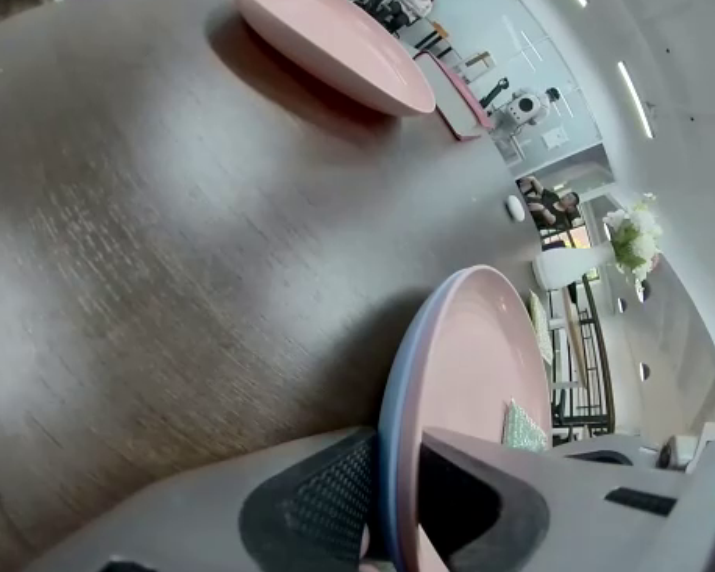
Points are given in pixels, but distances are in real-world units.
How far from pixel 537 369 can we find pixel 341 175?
0.846ft

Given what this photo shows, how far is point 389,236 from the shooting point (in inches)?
6.38

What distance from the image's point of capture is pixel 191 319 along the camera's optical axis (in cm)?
7.7

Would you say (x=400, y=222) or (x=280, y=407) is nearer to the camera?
(x=280, y=407)

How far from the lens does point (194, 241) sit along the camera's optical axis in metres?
0.086

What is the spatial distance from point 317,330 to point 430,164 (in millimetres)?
237

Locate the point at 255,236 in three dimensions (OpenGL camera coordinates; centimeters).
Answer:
(-4.5, 2.2, -10.3)

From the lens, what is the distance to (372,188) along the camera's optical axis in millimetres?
167

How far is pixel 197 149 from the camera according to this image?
96mm

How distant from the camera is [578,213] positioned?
2063 mm

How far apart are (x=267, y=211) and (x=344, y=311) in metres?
0.061

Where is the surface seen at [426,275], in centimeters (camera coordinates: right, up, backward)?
(5.3, 0.8, -17.7)

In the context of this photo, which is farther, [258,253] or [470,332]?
[470,332]

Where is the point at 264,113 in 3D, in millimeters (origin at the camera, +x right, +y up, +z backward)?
(-58, 104, -127)

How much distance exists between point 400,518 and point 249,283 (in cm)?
11.3

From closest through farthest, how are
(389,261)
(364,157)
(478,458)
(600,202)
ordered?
(478,458) < (389,261) < (364,157) < (600,202)

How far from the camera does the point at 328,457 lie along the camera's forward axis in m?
0.075

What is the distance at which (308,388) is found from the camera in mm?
95

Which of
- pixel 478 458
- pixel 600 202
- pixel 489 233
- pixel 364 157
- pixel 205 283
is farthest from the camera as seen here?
pixel 600 202

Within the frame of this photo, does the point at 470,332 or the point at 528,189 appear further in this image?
the point at 528,189

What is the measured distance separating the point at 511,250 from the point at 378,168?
32.9cm

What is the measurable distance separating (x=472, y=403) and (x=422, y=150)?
263mm

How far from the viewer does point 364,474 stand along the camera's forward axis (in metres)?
0.083
